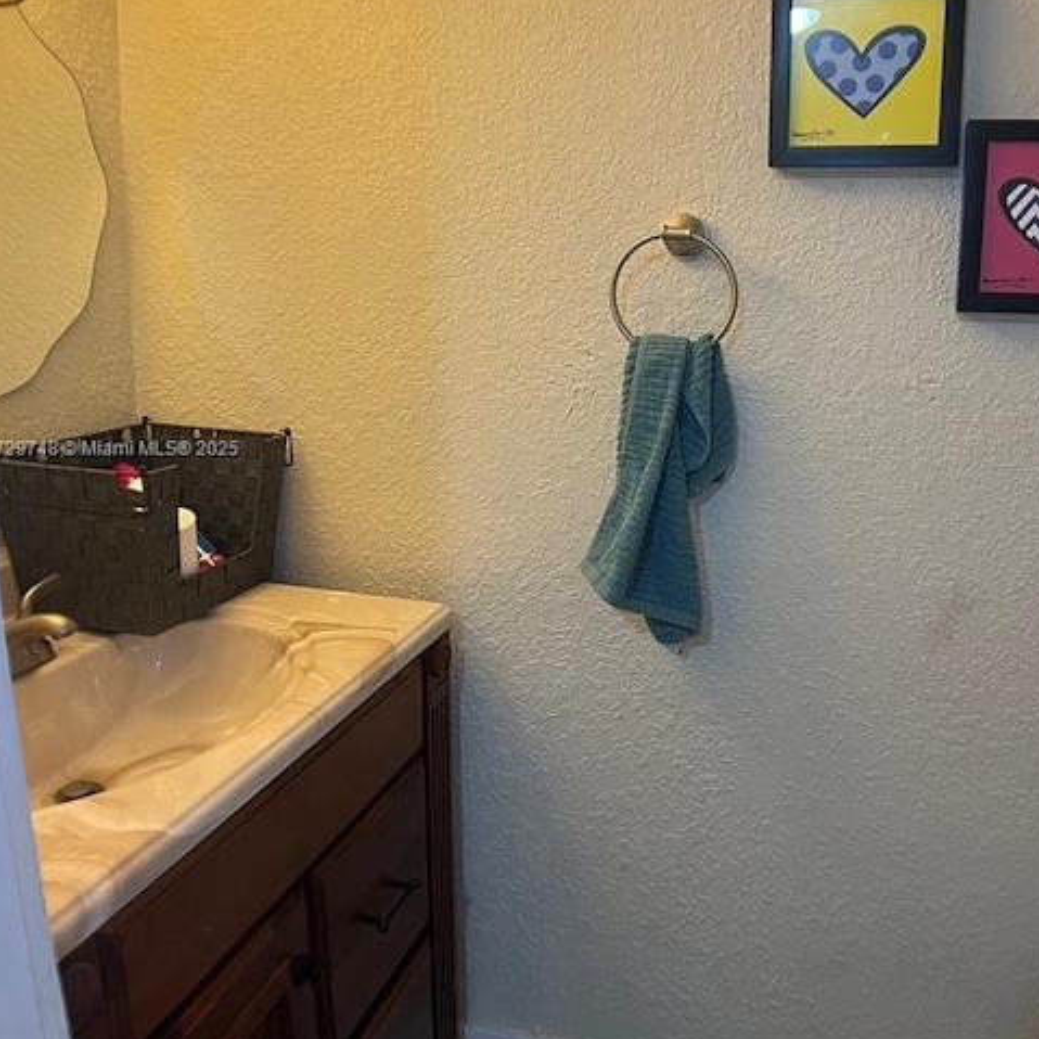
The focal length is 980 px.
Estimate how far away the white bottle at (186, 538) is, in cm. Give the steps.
Opposite edges: (186, 508), (190, 576)
Actual span ≈ 8.9 cm
Span in the image = √((190 - 186)² + (576 - 508)²) = 68 px
Depth = focal length · actual span / span in the image = 980 · 8.9 / 68 = 128.3 cm
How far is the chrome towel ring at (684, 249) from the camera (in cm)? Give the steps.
Opposite edges: (608, 286), (740, 285)
Actual span ≈ 17.0 cm
Span in the image = √((740 - 608)² + (286 - 285)²) = 132 px
Depth = focal length · actual span / span in the image = 980 · 17.0 / 132 = 126.2 cm
